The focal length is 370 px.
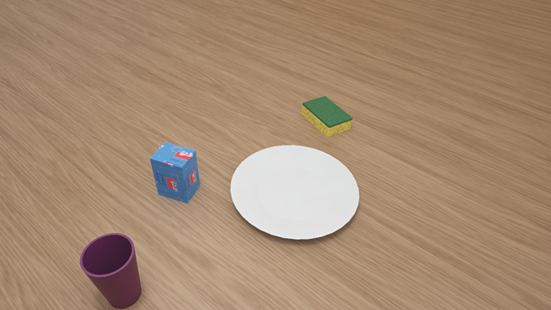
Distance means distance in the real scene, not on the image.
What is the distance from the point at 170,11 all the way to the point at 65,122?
70.7 centimetres

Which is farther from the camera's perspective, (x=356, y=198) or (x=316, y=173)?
(x=316, y=173)

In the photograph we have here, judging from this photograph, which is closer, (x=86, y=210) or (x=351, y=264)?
(x=351, y=264)

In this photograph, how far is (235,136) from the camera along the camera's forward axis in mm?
823

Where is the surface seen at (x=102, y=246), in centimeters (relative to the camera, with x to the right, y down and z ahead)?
(-23.3, 12.3, 49.3)

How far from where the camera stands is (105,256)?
50.4 centimetres

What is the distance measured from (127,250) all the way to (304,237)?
0.27 m

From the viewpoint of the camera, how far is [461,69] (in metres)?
1.12

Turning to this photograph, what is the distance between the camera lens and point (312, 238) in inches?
24.56

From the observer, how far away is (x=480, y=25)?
140.5cm

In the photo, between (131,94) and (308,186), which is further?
(131,94)

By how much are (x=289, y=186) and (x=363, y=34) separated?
31.65 inches

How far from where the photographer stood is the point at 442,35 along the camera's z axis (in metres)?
1.31

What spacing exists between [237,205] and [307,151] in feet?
0.67

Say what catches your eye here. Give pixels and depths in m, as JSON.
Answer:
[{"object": "sponge", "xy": [326, 116], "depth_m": 0.840}, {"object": "plate", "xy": [294, 192], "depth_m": 0.697}, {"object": "cup", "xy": [109, 261], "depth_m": 0.512}, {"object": "box", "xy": [176, 172], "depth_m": 0.621}]

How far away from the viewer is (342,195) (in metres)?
0.69

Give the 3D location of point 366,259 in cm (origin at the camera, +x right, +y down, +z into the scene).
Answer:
(14.9, 17.1, 59.7)

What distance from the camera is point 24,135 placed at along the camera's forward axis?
0.79m
